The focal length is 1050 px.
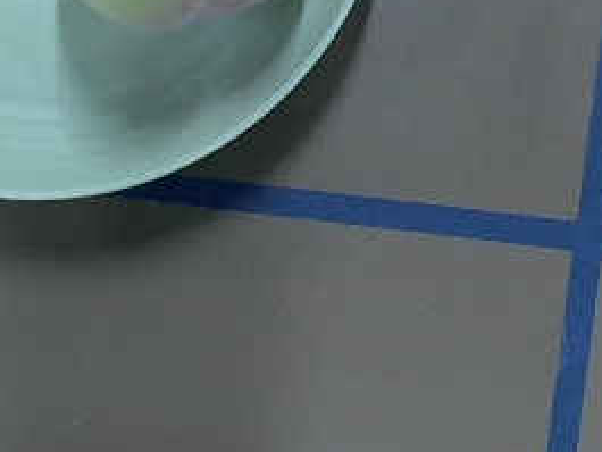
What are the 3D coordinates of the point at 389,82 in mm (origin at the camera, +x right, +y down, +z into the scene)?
(30, -49, 369)

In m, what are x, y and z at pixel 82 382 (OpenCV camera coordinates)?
(-0.077, 0.055, 0.363)

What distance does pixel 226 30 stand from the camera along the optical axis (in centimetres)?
36.3

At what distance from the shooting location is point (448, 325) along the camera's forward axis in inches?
14.23

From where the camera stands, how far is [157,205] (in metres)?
0.368

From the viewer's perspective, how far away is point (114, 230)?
0.368 metres

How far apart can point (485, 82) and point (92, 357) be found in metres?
0.166

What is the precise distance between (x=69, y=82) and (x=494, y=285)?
16.2cm

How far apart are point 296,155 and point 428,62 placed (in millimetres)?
55

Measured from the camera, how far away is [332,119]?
36.8 cm

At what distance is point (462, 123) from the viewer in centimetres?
36.7

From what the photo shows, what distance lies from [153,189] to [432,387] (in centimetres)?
11.9

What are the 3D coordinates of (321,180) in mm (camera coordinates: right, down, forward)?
(7, -15, 366)

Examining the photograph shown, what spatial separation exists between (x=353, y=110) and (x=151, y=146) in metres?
0.071

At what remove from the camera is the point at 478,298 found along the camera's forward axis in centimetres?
36.2

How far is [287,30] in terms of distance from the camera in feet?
1.159

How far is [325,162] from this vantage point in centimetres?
36.7

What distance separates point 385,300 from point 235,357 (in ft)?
0.183
